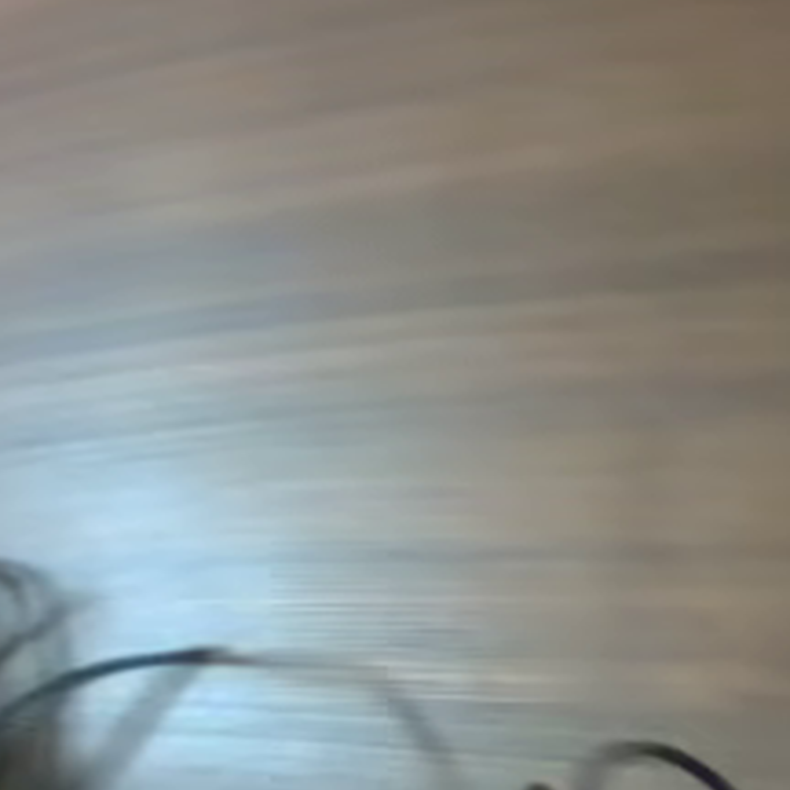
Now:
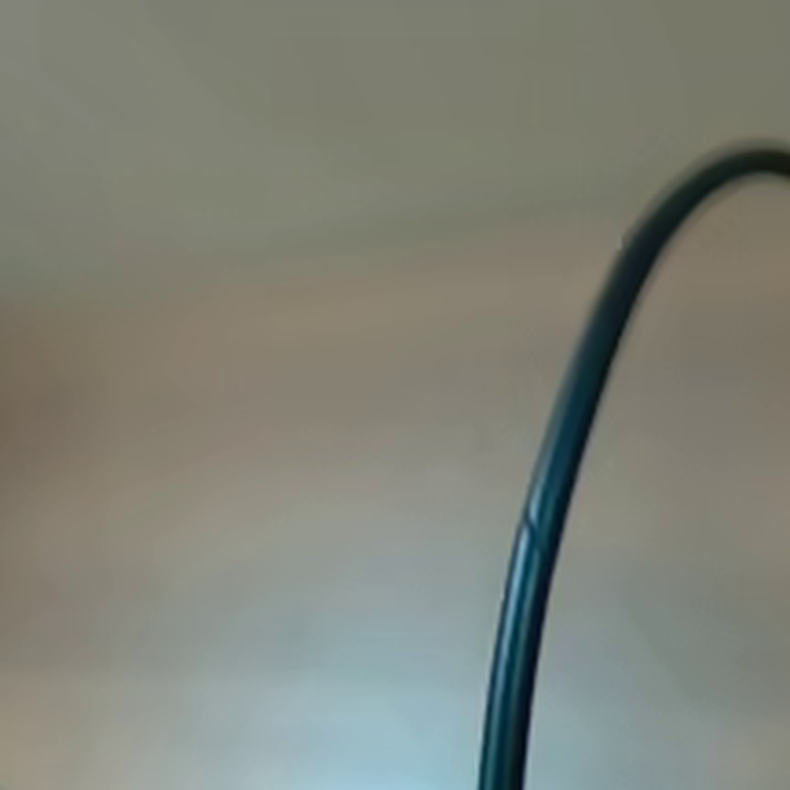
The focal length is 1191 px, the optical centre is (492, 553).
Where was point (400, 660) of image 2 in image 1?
out of view
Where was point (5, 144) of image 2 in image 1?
out of view
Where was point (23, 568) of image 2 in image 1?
out of view
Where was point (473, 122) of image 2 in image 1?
out of view
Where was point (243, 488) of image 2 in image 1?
out of view
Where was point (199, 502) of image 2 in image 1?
out of view
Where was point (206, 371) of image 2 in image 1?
out of view
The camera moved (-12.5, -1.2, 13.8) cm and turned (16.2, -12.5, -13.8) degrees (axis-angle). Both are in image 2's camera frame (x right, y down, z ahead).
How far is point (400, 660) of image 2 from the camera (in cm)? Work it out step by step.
Match in image 1: out of view, so can't triangulate
Depth by eye ≈ 48.8 cm
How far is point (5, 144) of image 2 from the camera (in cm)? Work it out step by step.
Match in image 1: out of view, so can't triangulate
Depth by eye ≈ 66.8 cm
